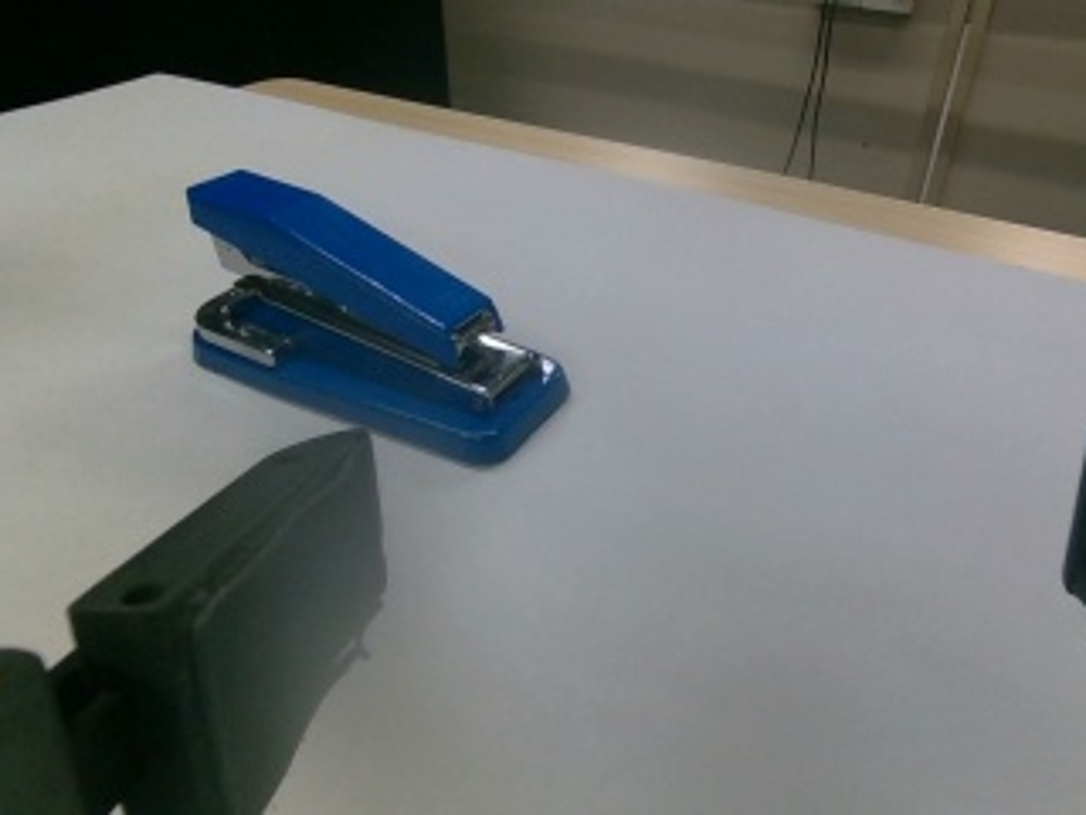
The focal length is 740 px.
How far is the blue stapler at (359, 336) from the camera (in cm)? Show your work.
True size ≈ 5.8 cm
Endpoints: (329, 412), (397, 242)
Size in the image = sqrt((397 - 329)^2 + (412 - 242)^2) = 183 px
Depth = focal length * true size / size in the image = 740 * 5.8 / 183 = 23.5 cm
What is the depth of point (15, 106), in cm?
76.8
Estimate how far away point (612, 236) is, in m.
0.34
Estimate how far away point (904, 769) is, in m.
0.15
